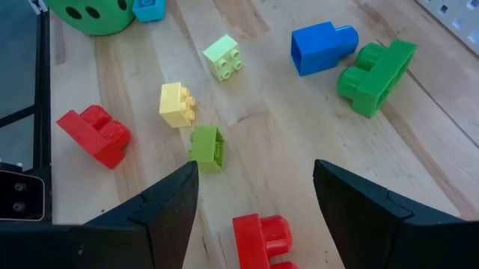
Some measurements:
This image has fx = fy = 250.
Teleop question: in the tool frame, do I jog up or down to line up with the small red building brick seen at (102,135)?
down
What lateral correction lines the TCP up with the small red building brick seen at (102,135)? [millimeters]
left by 135 mm
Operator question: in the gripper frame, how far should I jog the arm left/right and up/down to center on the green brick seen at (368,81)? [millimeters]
right by 94 mm; up by 26 mm
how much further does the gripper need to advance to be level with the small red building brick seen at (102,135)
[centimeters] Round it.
11 cm
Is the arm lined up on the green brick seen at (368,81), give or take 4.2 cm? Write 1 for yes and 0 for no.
0
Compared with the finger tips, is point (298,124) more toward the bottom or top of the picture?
top
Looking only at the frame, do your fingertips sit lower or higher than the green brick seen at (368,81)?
lower
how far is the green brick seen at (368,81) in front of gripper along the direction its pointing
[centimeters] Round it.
10 cm
